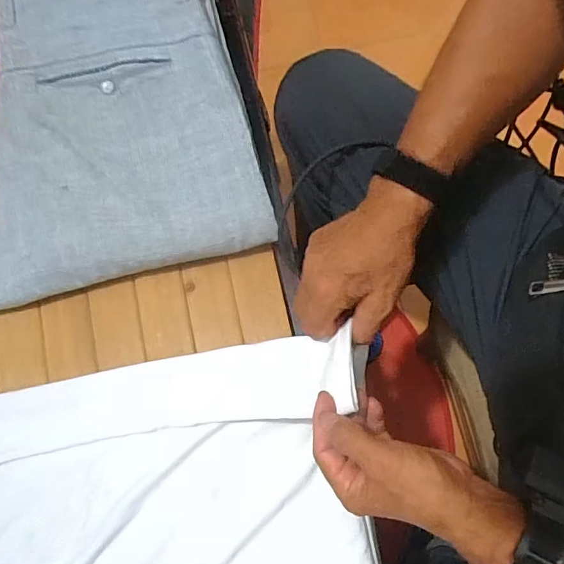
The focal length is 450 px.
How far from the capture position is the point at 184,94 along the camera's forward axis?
51.2cm

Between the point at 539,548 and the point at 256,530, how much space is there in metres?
0.25

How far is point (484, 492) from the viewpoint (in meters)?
0.28

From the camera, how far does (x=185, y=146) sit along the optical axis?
19.88 inches

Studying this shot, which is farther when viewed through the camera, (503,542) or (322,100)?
(322,100)

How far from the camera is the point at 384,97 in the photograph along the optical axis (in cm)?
45.3

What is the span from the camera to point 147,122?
515 mm

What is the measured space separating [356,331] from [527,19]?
0.813ft

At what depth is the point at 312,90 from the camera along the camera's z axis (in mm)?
478

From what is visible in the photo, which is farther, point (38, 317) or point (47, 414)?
point (38, 317)

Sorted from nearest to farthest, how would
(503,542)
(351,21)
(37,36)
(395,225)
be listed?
(503,542)
(395,225)
(37,36)
(351,21)

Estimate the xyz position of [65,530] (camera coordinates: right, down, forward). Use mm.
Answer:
(-199, 234, 421)

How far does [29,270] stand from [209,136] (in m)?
0.22

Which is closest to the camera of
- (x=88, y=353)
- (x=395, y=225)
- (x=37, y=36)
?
(x=395, y=225)

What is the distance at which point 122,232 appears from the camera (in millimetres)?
480

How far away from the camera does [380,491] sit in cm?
29.4

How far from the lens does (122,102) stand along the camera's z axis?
518 mm

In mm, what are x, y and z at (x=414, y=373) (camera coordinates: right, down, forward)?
(242, 167, 773)

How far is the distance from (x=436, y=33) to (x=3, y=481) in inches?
44.52

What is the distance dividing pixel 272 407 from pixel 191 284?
6.41 inches

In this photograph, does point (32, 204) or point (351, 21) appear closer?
point (32, 204)

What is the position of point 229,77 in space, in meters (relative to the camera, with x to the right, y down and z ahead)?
(-0.046, -0.197, 0.499)

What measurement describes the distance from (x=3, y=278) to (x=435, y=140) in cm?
42.6
